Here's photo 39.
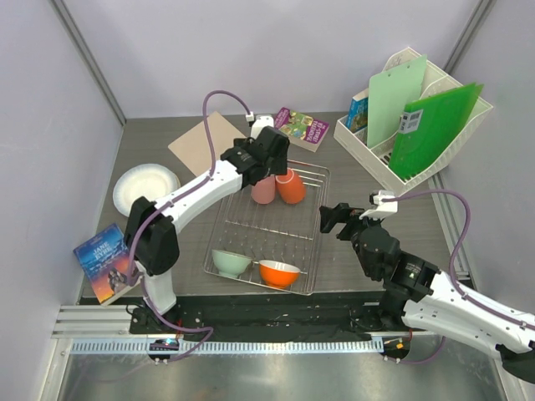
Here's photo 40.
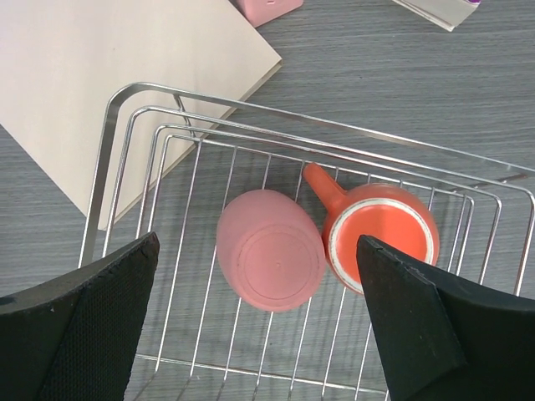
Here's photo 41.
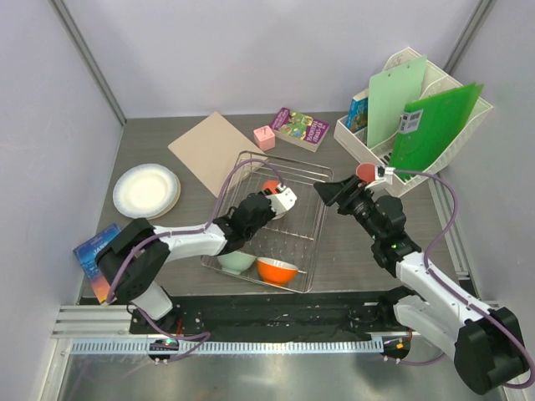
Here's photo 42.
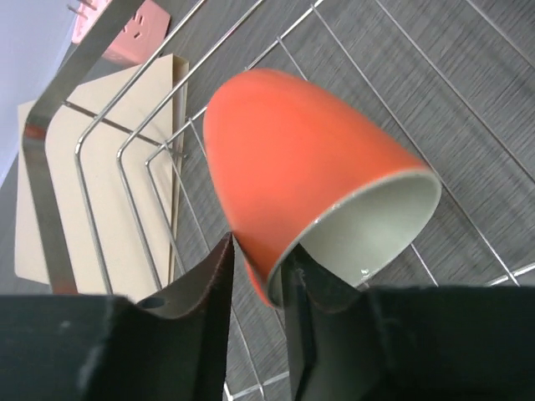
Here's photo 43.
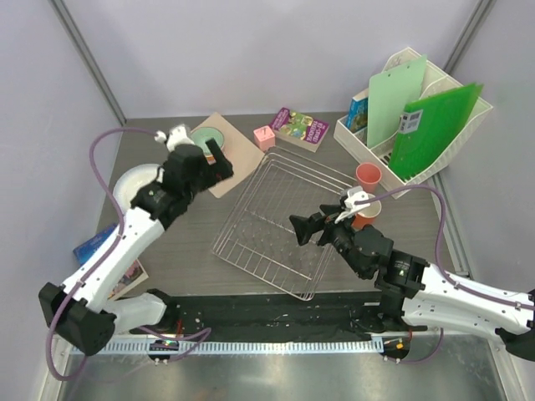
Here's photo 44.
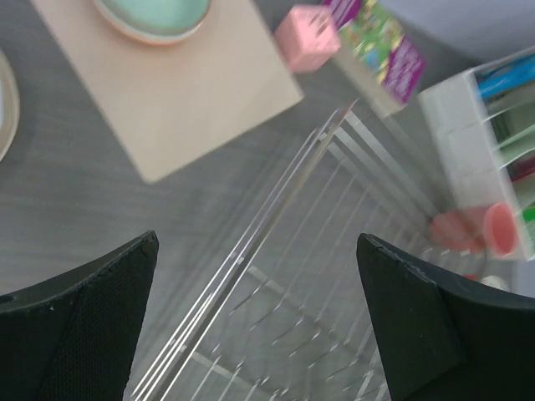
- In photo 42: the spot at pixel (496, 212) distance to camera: 17.0 centimeters
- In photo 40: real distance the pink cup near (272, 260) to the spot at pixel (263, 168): 14.9 centimeters
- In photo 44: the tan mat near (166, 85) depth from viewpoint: 38.0 centimeters
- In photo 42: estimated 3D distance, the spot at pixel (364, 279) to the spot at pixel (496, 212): 8.0 centimeters
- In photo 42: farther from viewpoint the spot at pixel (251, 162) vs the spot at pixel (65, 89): the spot at pixel (65, 89)
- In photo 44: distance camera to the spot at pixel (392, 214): 51.9 centimeters
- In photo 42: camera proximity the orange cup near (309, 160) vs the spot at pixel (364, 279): the orange cup near (309, 160)
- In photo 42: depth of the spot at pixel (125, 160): 32.5 centimeters
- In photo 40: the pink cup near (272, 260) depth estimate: 18.0 centimeters
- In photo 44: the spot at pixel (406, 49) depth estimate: 53.8 centimeters
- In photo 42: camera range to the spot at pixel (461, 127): 18.3 centimeters
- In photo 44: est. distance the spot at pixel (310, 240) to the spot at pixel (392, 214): 16.0 centimeters
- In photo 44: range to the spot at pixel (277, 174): 43.6 centimeters
